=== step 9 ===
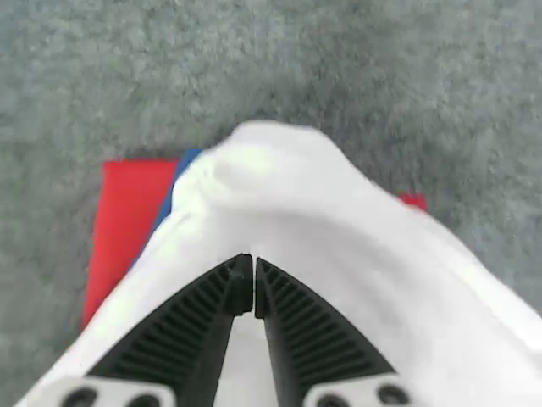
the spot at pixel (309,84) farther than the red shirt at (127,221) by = 42mm
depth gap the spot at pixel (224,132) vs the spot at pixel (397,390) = 117mm
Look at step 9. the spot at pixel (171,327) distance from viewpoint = 93mm
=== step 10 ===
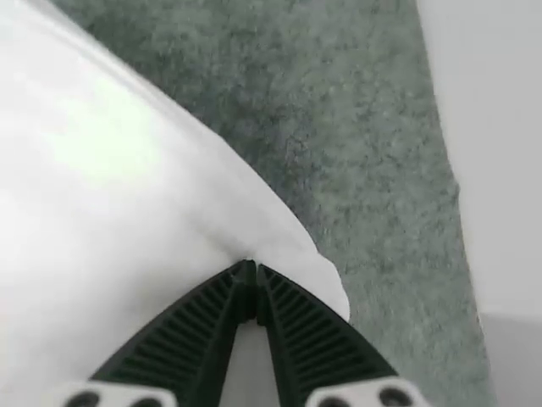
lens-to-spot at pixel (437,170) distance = 275mm
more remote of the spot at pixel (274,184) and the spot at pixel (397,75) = The spot at pixel (397,75)
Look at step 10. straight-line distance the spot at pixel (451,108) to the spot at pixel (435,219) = 83mm
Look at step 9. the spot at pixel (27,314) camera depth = 174mm
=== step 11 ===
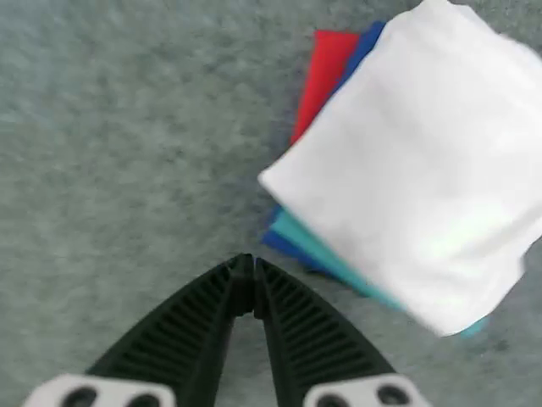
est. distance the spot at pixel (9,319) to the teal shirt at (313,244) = 219mm
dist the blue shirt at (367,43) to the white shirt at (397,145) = 74mm
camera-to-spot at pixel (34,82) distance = 263mm
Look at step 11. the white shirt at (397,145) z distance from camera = 237mm
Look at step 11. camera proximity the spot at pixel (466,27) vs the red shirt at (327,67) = The spot at pixel (466,27)
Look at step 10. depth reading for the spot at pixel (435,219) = 269mm
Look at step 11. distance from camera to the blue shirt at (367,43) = 255mm
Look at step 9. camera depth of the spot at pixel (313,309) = 103mm
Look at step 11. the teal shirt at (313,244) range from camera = 234mm
